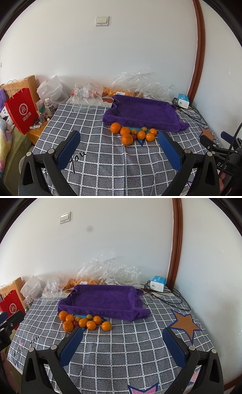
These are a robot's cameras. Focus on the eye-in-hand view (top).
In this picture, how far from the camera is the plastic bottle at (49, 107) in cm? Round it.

44

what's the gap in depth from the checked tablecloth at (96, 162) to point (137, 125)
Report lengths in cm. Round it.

14

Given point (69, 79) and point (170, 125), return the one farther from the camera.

point (69, 79)

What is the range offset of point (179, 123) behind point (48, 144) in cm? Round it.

12

